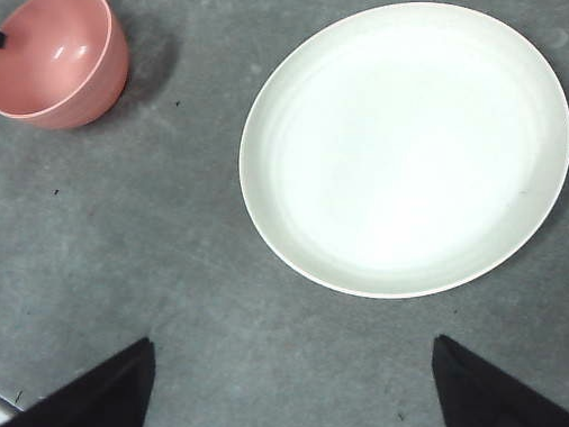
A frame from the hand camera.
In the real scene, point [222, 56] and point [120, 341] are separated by 23.5 cm, point to point.
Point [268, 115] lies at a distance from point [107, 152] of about 14.5 cm.
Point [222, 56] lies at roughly 41.8 cm from the camera.
